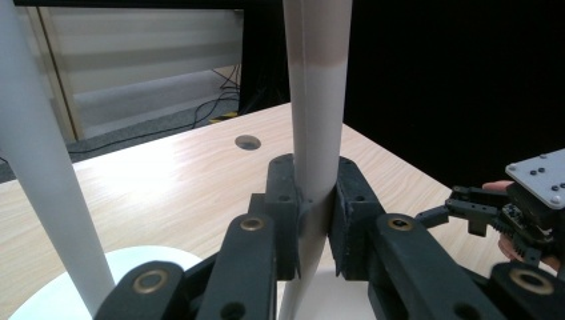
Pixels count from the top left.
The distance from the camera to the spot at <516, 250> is 0.278 meters.
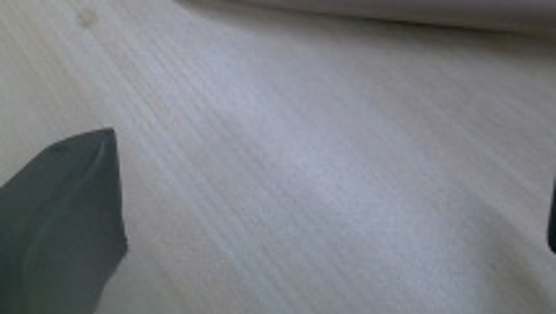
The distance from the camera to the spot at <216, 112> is 0.134 meters.
